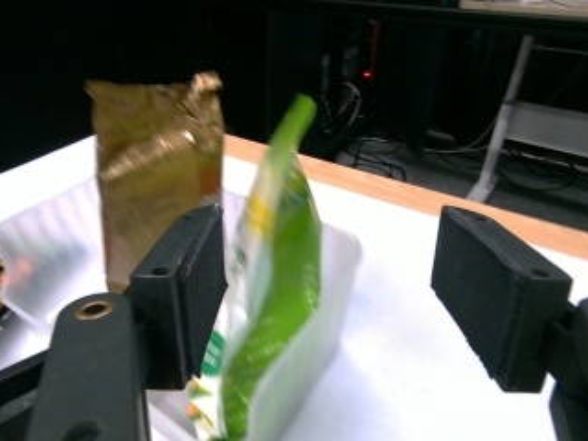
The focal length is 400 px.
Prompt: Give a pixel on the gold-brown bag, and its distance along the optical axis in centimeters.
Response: (155, 166), 19.1 centimetres

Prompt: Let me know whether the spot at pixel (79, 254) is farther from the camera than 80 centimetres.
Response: no

